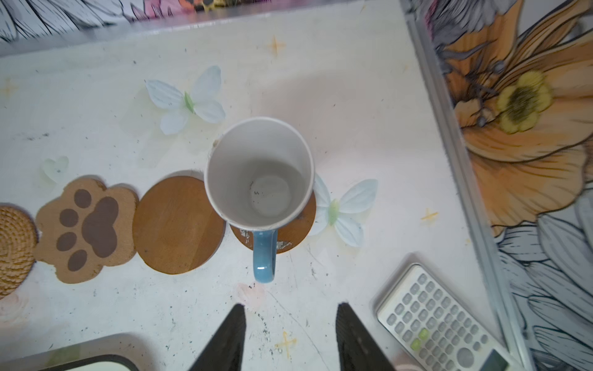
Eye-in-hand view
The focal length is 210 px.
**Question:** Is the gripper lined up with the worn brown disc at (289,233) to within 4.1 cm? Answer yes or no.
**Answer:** No.

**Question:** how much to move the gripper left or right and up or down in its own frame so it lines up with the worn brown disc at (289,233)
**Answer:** It's 0.1 cm to the right and 6.2 cm down.

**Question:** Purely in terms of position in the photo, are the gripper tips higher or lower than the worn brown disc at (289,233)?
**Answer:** The gripper tips are lower in the photo.

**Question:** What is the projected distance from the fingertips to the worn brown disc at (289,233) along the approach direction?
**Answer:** 14.2 cm along the approach axis.

